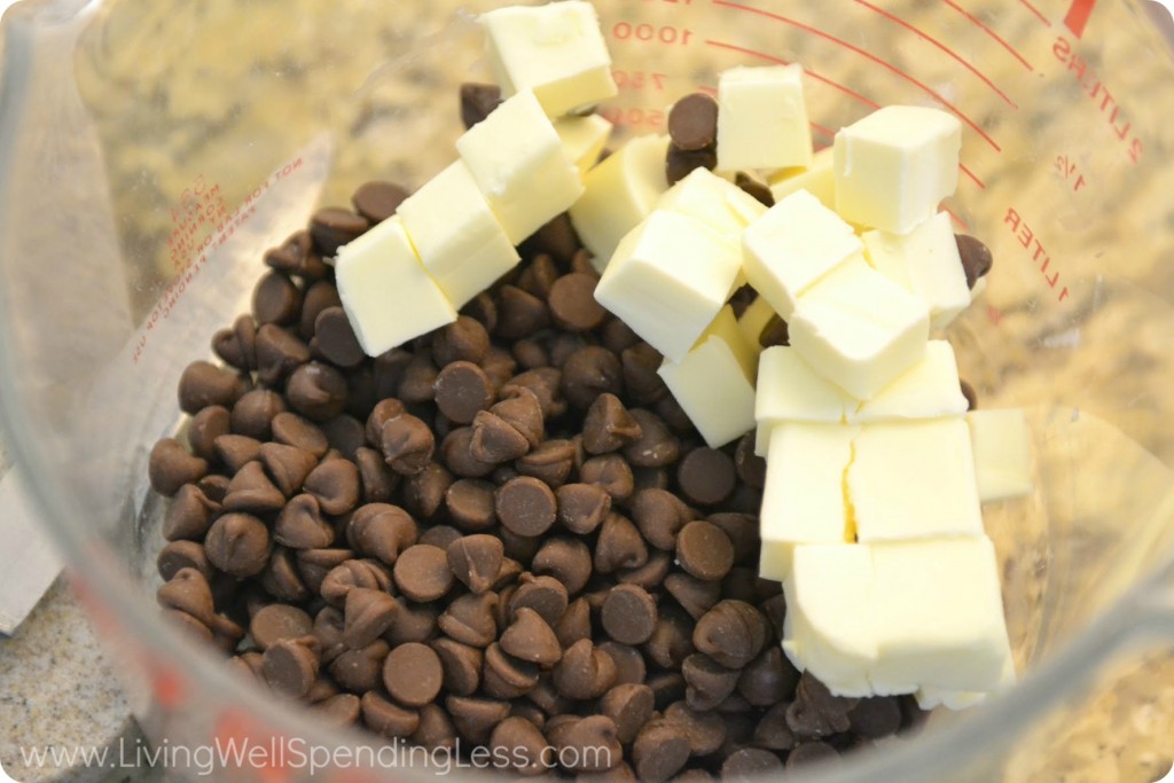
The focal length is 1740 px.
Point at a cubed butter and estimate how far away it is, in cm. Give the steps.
Pixel: (804, 492)
Edges: (780, 580), (823, 424)
Size in the image = sqrt((823 - 780)**2 + (580 - 424)**2) = 162 px
Physical size ~ 2.3 cm
Distance = focal length * physical size / size in the image = 1740 * 2.3 / 162 = 24.7 cm
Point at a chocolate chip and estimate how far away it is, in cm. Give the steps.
Pixel: (732, 633)
Edges: (693, 637), (768, 629)
Size in the image = sqrt((768 - 693)**2 + (637 - 629)**2) = 75 px
Physical size ~ 1.1 cm
Distance = focal length * physical size / size in the image = 1740 * 1.1 / 75 = 25.5 cm
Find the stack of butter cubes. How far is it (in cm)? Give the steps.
Pixel: (830, 376)
Edges: (722, 76), (947, 704)
Size in the image = sqrt((947 - 722)**2 + (704 - 76)**2) = 667 px
Physical size ~ 9.6 cm
Distance = focal length * physical size / size in the image = 1740 * 9.6 / 667 = 25.0 cm
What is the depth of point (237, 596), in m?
0.262
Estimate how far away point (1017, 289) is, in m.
0.277
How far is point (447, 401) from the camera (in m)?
0.262
